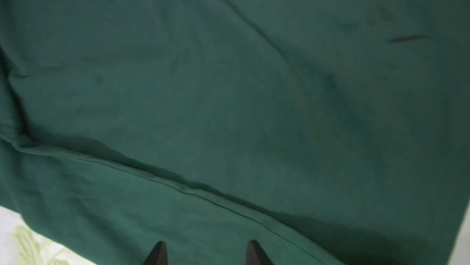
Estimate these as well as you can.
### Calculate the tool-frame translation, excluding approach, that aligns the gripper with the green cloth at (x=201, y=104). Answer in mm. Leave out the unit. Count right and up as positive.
(-7, 30)

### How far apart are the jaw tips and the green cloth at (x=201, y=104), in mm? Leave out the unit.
123

